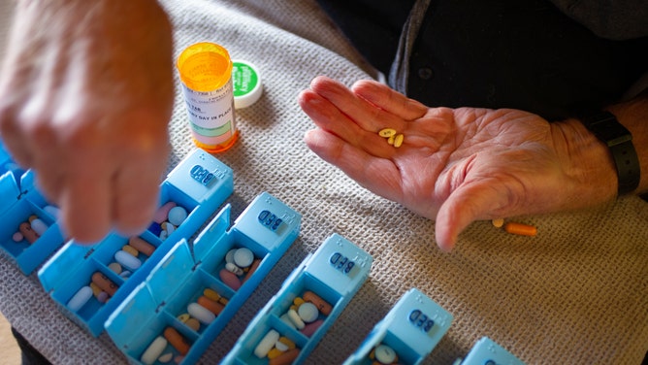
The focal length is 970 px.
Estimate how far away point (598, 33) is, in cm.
60.4
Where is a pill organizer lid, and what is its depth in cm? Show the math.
Pixel: (413, 331)
Edges: (398, 302), (438, 341)
Apparent size = √((438 - 398)² + (341 - 302)²) = 56 px
Real size ≈ 3.1 cm
Distance = focal length × real size / apparent size = 970 × 3.1 / 56 = 53.7 cm
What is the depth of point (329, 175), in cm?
62.3
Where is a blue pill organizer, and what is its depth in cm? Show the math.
Pixel: (88, 260)
Edges: (59, 307), (228, 167)
Apparent size = √((228 - 59)² + (307 - 167)²) = 219 px
Real size ≈ 12.6 cm
Distance = focal length × real size / apparent size = 970 × 12.6 / 219 = 55.8 cm
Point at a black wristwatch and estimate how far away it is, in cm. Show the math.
Pixel: (616, 148)
Edges: (598, 112), (636, 186)
Apparent size = √((636 - 598)² + (186 - 112)²) = 83 px
Real size ≈ 5.3 cm
Distance = focal length × real size / apparent size = 970 × 5.3 / 83 = 61.9 cm
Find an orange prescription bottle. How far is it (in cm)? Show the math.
Pixel: (209, 95)
Edges: (200, 43), (217, 151)
Apparent size = √((217 - 200)² + (151 - 43)²) = 109 px
Real size ≈ 6.8 cm
Distance = focal length × real size / apparent size = 970 × 6.8 / 109 = 60.5 cm
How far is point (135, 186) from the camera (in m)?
0.458
